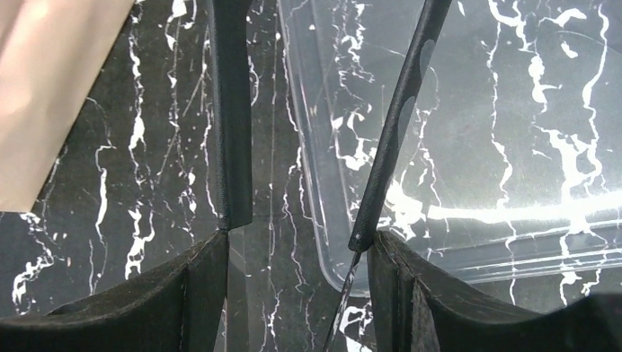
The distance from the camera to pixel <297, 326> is 10.7 inches.
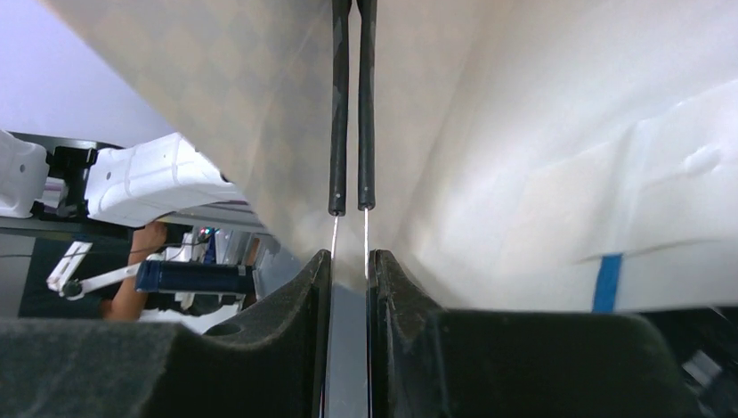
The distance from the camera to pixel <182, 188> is 11.6 inches.
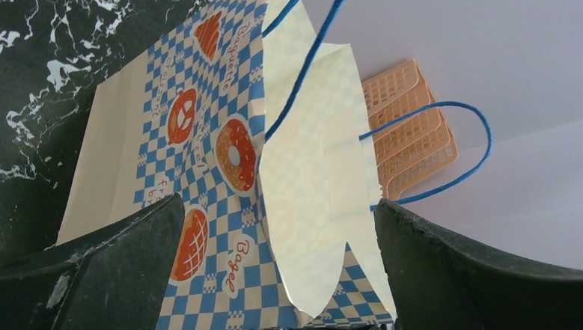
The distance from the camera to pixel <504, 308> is 2.5 inches.
